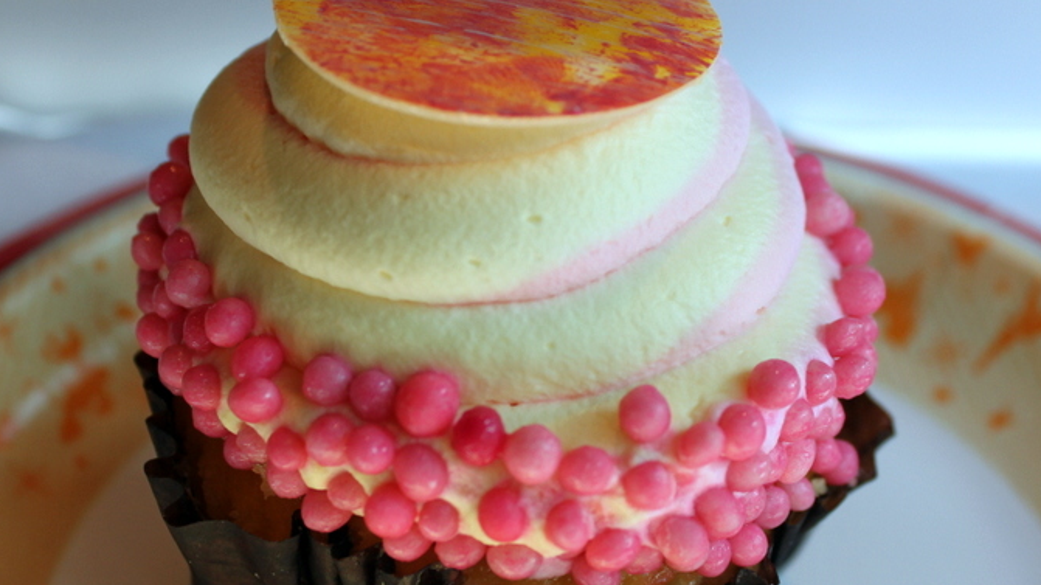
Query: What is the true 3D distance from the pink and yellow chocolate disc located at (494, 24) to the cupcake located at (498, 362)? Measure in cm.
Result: 3.4 cm.
